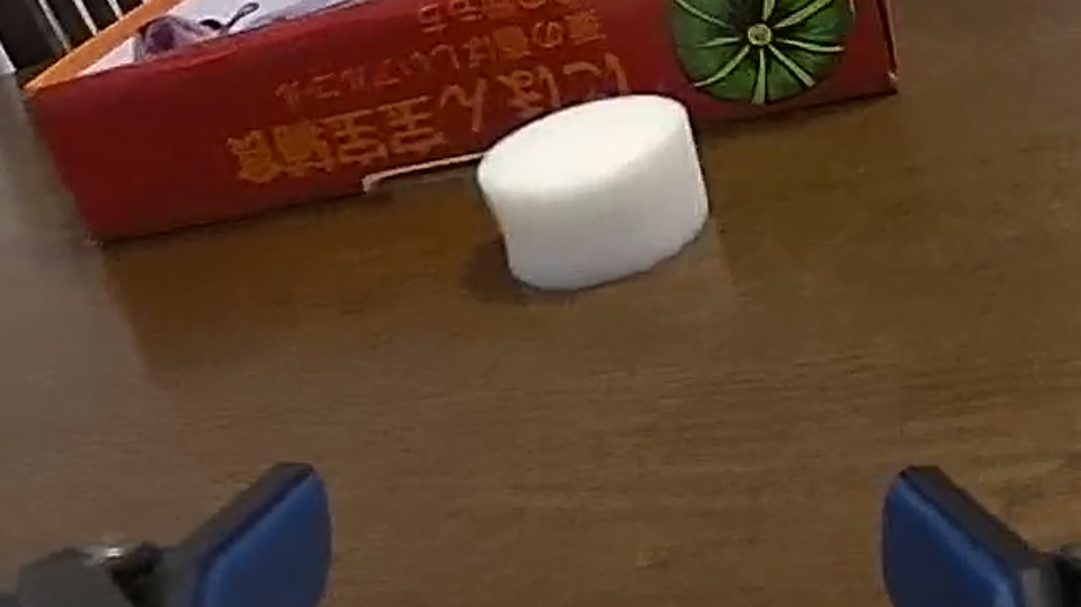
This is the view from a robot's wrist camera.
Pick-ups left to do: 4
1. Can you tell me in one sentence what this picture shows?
A short white cylinder sits on a brown table in front of an open red box with upside-down Japanese writing and a green pumpkin picture, with two blue-padded gripper fingers at the bottom edge.
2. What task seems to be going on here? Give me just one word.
Grasping
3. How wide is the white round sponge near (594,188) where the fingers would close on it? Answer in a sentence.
In reality, the white round sponge near (594,188) is 5.8 cm wide.
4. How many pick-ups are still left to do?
There are 4 pick-ups left to do.
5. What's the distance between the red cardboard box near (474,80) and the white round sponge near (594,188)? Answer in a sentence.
The distance of the red cardboard box near (474,80) from the white round sponge near (594,188) is about 10.2 cm.
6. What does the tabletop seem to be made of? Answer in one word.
Wood
